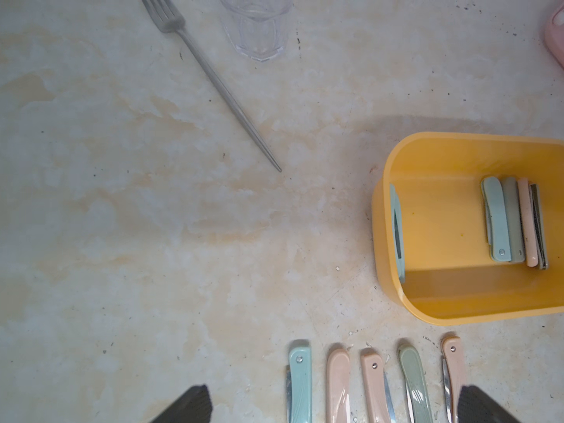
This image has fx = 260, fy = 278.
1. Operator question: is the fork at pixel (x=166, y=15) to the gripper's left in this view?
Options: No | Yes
Yes
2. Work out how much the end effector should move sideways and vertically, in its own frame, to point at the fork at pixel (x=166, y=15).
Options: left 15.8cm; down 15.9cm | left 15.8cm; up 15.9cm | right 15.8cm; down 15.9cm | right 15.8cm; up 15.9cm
left 15.8cm; up 15.9cm
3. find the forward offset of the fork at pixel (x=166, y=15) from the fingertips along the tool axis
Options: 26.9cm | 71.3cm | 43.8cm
26.9cm
